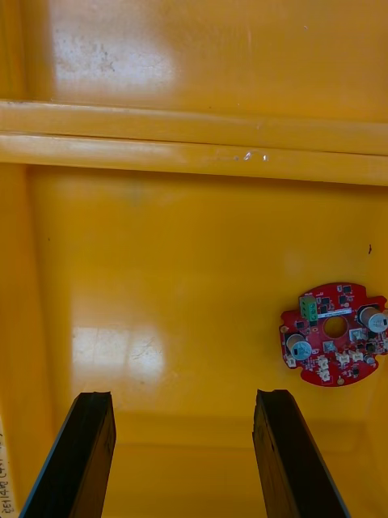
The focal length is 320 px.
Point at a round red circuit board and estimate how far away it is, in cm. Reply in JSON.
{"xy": [333, 333], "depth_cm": 26.4}
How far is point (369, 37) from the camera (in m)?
0.201
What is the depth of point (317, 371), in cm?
26.4
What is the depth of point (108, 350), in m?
0.276
